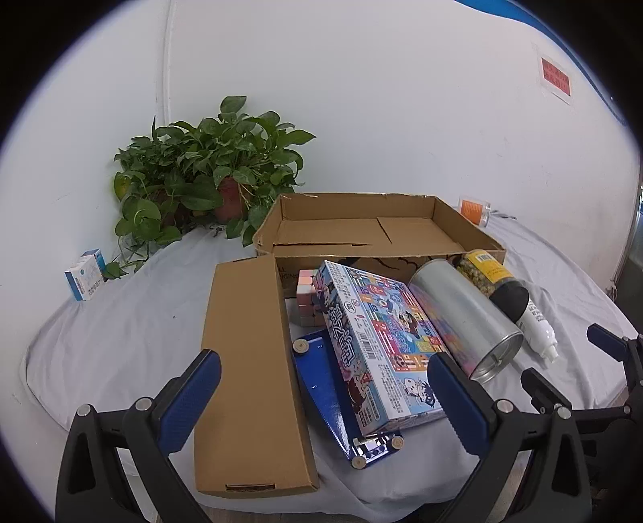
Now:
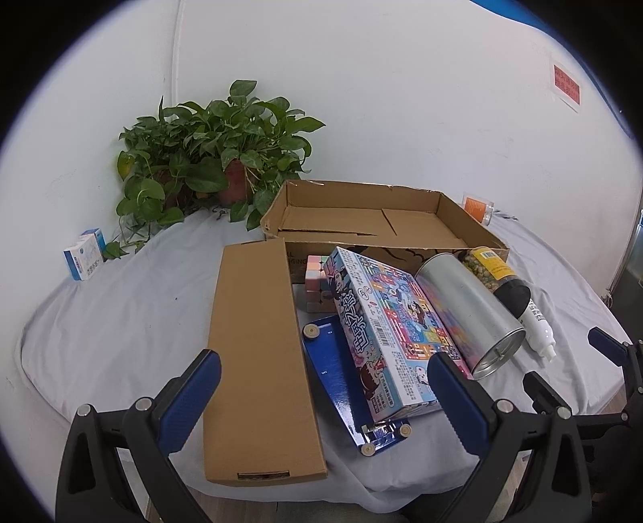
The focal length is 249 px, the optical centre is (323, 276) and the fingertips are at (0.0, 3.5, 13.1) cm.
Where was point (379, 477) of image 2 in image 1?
[373, 489]
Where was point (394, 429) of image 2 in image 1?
[386, 441]
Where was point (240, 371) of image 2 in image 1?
[229, 386]
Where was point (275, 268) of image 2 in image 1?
[264, 285]
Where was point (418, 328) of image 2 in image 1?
[409, 338]
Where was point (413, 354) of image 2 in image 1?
[402, 366]
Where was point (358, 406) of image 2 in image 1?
[349, 419]
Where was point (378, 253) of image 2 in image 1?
[369, 263]
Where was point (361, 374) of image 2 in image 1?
[348, 388]
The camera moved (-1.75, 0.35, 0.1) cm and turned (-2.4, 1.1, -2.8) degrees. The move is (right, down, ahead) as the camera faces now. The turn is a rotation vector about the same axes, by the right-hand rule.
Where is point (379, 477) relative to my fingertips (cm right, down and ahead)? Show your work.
Same point in image 1: (373, 489)
Lens distortion: too large to triangulate
Depth ≈ 15.9 cm
Right of the camera ≈ 4.9 cm
Down from the camera ≈ 17.5 cm
Offset = (right, down, depth) - fingertips = (4.9, 17.5, 15.9) - (0.0, 3.5, 13.1) = (4.9, 14.0, 2.8) cm
Between the fingers? no
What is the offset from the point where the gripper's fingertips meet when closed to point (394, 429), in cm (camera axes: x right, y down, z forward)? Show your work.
Same point in image 1: (386, 441)
Lens distortion: too large to triangulate
Depth ≈ 17.3 cm
Right of the camera ≈ 6.0 cm
Down from the camera ≈ 12.8 cm
Offset = (right, down, depth) - fingertips = (6.0, 12.8, 17.3) - (0.0, 3.5, 13.1) = (6.0, 9.3, 4.2) cm
Between the fingers? no
